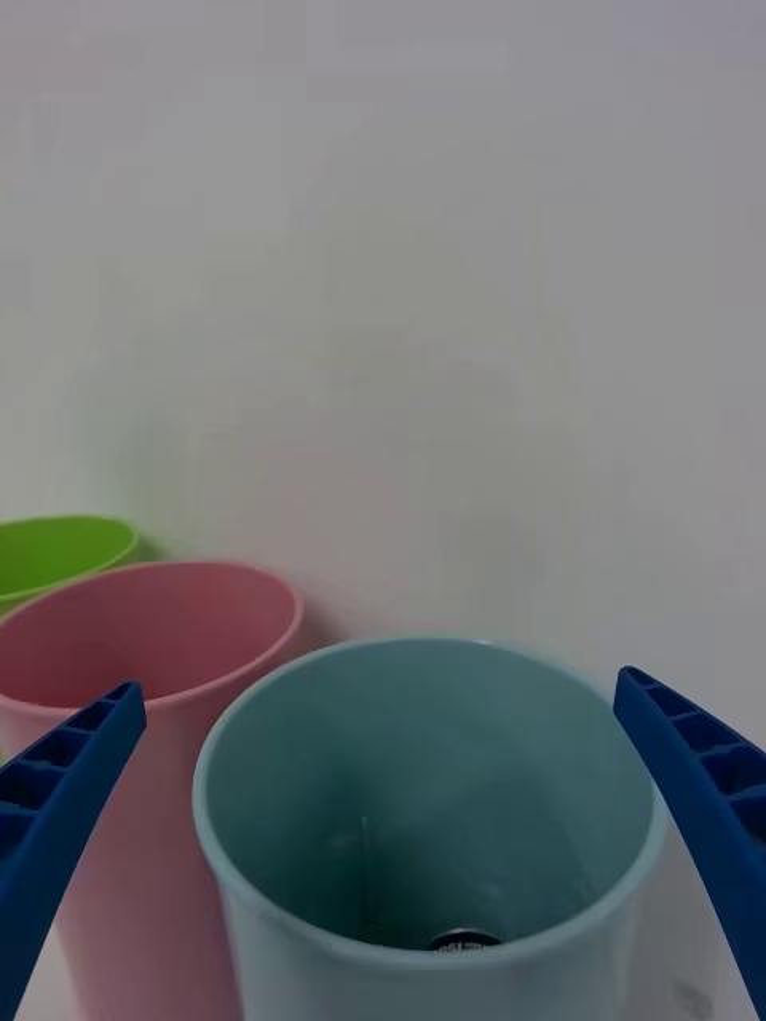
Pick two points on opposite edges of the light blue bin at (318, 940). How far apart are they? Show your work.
Real size ≈ 14.4 cm
Edges: (197, 829), (664, 829)
Apparent size = 664 − 197 = 467 px
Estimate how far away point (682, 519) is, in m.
0.250
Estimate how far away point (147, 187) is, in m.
0.389
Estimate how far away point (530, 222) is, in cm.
25.6
